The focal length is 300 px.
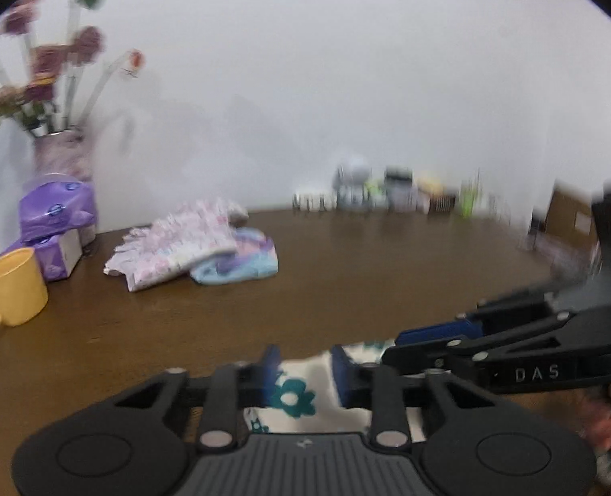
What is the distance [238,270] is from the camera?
408 millimetres

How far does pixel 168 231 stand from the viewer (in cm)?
47.6

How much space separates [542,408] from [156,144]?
0.793 metres

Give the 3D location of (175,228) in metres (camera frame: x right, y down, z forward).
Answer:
(-0.222, -0.038, 0.480)

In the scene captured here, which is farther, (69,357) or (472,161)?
(472,161)

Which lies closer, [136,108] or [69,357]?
[69,357]

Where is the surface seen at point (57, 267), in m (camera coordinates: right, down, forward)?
(-0.395, 0.016, 0.355)

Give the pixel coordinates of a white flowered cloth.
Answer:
(297, 388)

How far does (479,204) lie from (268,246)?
0.781 m

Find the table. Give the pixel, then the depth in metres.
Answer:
(345,279), 0.423 metres

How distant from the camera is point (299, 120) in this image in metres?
0.699

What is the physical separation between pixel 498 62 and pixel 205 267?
131.1 centimetres

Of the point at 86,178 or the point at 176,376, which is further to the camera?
the point at 86,178

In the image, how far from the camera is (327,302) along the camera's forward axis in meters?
0.366

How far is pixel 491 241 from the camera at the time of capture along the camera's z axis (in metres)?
0.651

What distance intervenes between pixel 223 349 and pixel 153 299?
13.8 cm

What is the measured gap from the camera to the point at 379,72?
72.1cm

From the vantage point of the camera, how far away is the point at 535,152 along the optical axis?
1174mm

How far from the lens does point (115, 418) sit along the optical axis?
0.189 ft
